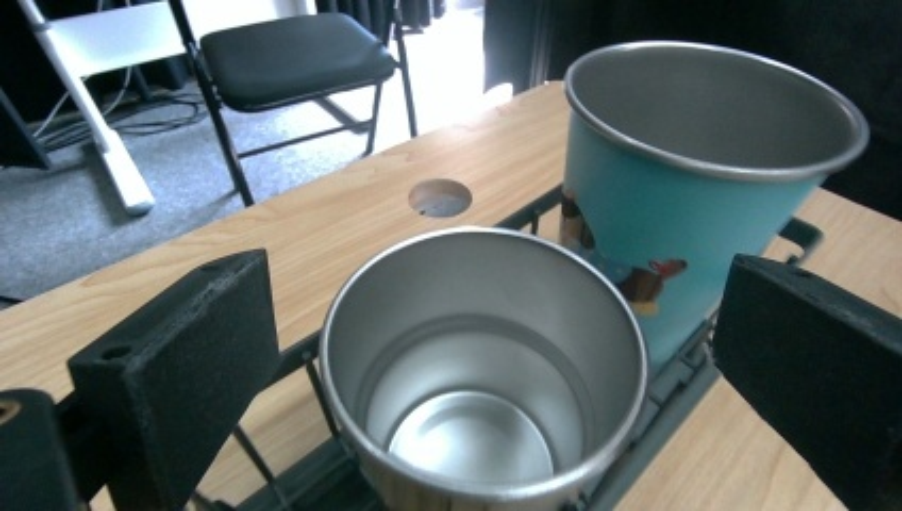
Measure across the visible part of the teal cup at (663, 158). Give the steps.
Actual span ≈ 8.2 cm
Endpoints: (567, 71), (762, 249)
Apparent span = √((762 − 567)² + (249 − 71)²) = 264 px
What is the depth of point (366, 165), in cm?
39.4
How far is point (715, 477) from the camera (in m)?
0.213
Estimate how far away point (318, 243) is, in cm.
32.3
